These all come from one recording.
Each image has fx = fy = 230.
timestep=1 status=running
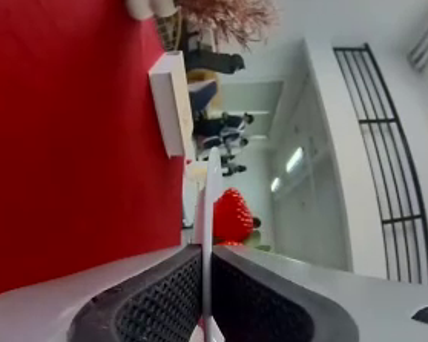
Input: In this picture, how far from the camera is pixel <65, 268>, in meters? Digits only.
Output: 0.20
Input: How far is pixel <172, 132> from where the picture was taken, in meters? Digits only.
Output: 0.51
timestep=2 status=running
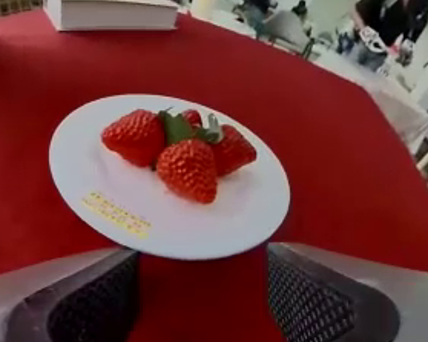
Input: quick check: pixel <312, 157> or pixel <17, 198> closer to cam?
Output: pixel <17, 198>
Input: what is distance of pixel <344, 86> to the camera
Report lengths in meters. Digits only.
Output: 0.45
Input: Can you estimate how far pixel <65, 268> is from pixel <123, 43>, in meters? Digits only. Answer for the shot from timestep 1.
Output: 0.31
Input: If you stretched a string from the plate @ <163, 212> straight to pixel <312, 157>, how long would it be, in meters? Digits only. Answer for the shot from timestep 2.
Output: 0.16
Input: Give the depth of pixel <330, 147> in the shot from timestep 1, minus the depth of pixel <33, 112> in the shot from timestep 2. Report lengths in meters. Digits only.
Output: 2.96
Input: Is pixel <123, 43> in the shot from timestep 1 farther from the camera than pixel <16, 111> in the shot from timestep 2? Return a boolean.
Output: true
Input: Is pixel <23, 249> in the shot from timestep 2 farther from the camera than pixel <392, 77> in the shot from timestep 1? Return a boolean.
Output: false
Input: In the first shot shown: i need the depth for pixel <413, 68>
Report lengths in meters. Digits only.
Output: 3.42
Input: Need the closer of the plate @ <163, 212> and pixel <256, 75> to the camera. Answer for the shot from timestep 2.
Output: plate @ <163, 212>
